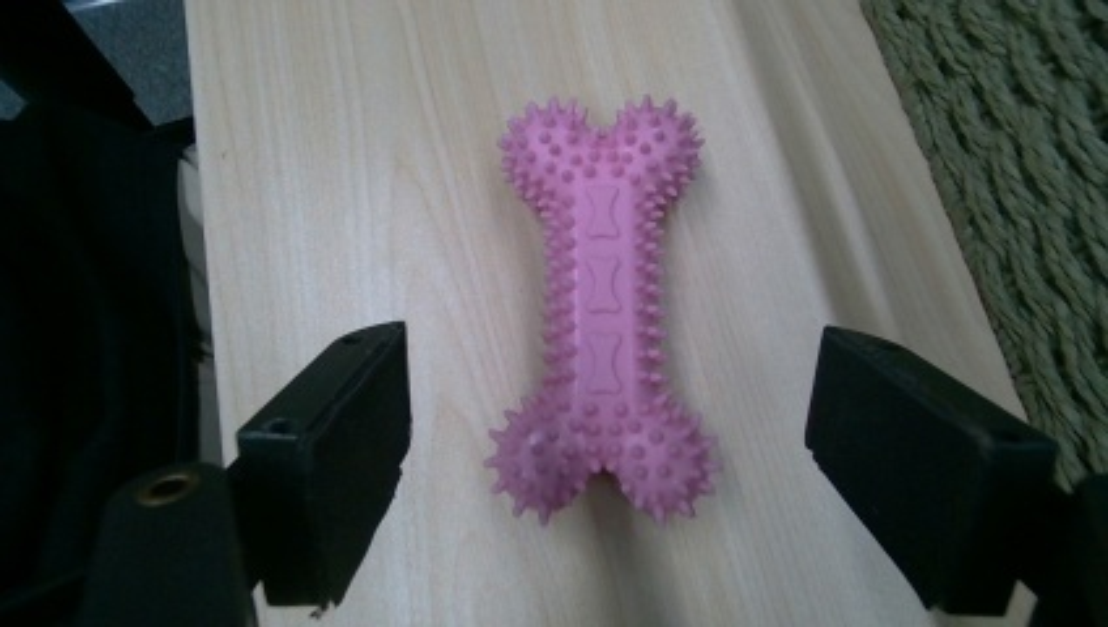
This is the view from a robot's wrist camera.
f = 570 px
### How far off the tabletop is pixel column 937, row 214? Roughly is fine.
Around 0 mm

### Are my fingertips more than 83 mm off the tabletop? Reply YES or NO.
NO

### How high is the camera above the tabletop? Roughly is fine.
Around 171 mm

